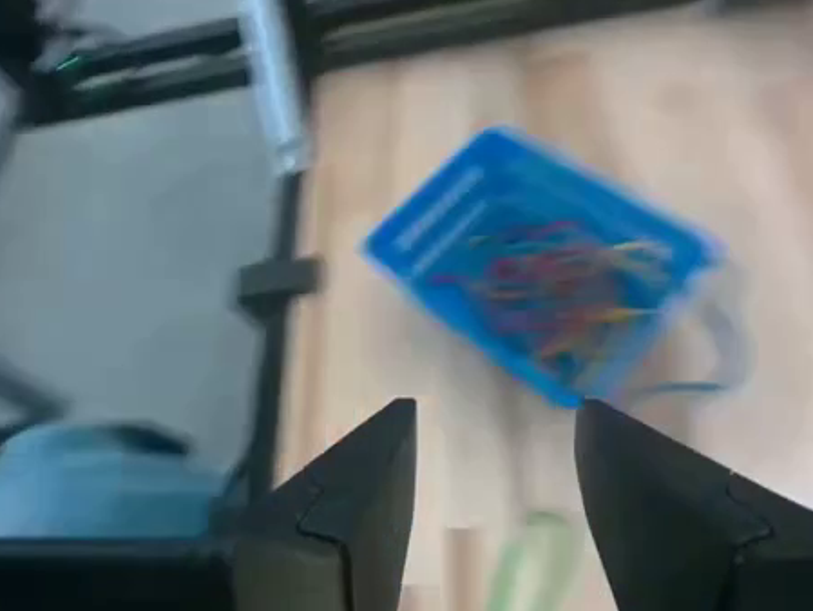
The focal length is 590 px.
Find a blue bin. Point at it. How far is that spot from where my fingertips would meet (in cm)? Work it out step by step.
Where the fingertips would meet: at (498, 418), depth ≈ 10.9 cm
Blue bin: at (509, 205), depth ≈ 38.3 cm
Ahead = object depth - fingertip depth = 38.3 - 10.9 = 27.4 cm
Right of the fingertips ≈ 3.4 cm
Down from the fingertips ≈ -9.2 cm
Straight-line distance = √(ahead² + right² + down²) = √(27.4² + 3.4² + (-9.2)²) = 29.1 cm
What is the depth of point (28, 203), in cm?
174.4
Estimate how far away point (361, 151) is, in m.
0.446
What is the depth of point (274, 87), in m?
0.433
